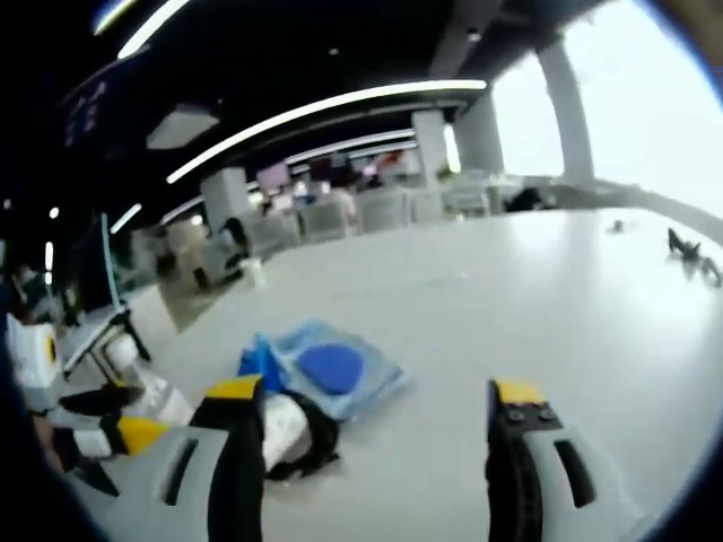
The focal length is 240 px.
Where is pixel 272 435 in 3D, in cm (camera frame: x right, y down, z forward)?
(-8.7, 14.1, 16.4)

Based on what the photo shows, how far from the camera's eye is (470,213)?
3.007m

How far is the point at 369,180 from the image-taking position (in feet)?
17.880

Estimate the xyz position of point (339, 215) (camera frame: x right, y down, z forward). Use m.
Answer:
(-0.324, -0.601, 2.328)

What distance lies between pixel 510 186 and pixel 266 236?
3.168 meters

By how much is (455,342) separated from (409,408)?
12.6cm

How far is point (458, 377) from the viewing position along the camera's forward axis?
0.258 m

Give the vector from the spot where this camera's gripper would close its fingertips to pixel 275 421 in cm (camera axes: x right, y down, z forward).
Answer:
(-10.0, 7.9, 5.0)

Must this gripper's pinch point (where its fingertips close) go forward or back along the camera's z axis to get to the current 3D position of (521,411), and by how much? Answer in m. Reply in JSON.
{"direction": "back", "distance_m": 0.058}

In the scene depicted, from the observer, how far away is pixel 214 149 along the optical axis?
10.784 feet

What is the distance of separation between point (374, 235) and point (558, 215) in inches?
35.21

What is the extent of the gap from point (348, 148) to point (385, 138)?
0.934 m

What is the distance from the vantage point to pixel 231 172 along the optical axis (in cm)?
453.7

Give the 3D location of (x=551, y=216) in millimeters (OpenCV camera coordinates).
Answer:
(815, -269, 843)

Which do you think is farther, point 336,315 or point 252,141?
point 252,141

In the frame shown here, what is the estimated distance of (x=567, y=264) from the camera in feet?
1.425

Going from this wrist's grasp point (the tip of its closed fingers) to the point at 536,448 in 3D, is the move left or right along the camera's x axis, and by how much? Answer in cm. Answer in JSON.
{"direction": "right", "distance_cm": 4.0}

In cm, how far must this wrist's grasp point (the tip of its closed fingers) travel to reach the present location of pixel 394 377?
14.9

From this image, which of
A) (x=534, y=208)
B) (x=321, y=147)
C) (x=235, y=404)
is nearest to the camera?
(x=235, y=404)

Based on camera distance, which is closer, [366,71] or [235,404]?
[235,404]

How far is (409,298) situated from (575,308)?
1.048 ft

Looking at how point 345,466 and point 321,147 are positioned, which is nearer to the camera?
point 345,466

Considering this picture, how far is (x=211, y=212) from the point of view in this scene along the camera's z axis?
4.594 meters

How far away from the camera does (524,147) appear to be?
2749 mm

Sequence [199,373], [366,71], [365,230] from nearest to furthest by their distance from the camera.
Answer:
[199,373] → [365,230] → [366,71]

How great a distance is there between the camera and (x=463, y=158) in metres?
5.398

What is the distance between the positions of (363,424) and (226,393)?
0.611 feet
